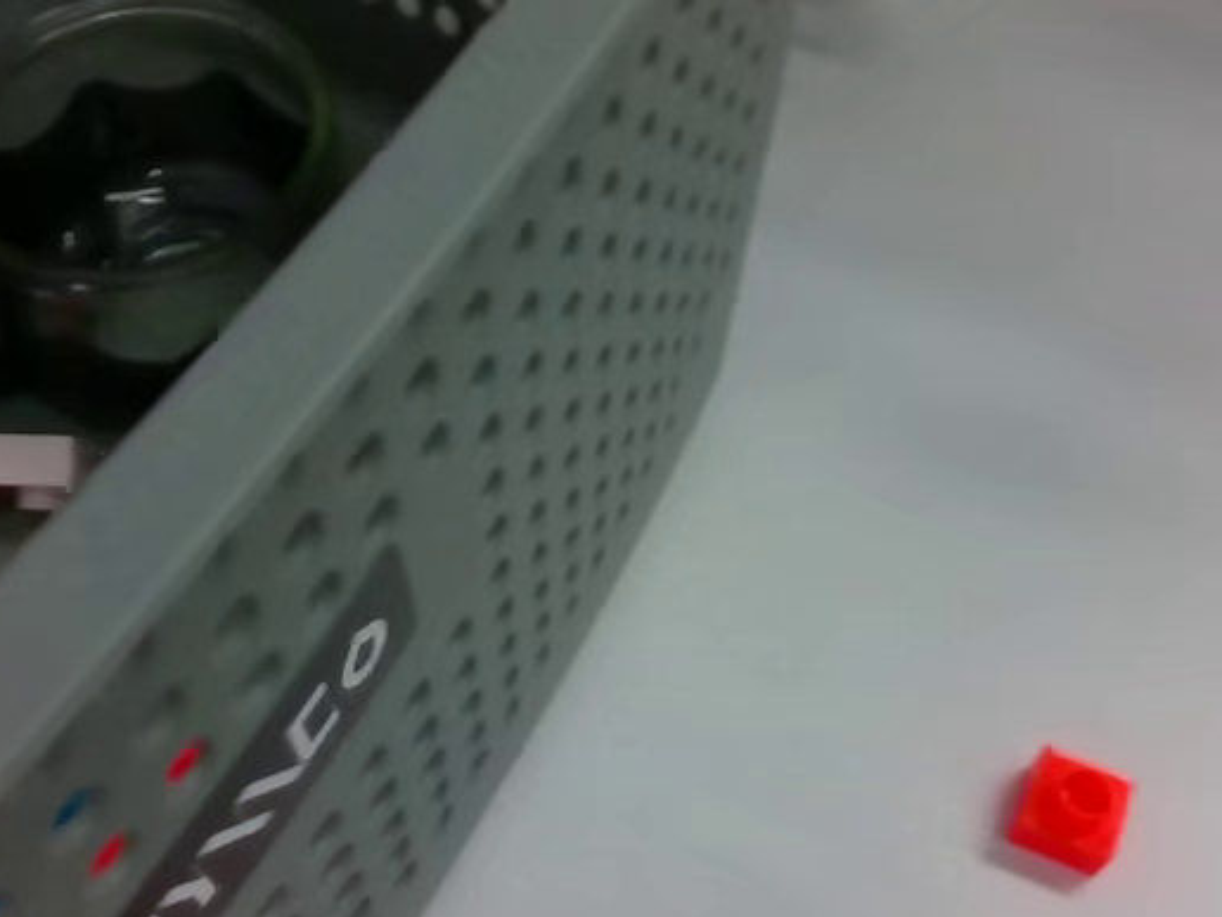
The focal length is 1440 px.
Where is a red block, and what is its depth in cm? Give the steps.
Location: (1071, 816)
Endpoints: (1052, 859), (1091, 765)
Apparent size = √((1091 - 1052)² + (859 - 765)²) = 102 px
Real size ≈ 1.7 cm
Depth = focal length × real size / apparent size = 1440 × 1.7 / 102 = 24.0 cm
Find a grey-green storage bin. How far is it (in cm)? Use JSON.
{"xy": [107, 875], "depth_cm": 12.6}
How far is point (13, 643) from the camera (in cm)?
9.4
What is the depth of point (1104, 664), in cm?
26.5
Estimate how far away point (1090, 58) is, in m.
0.344
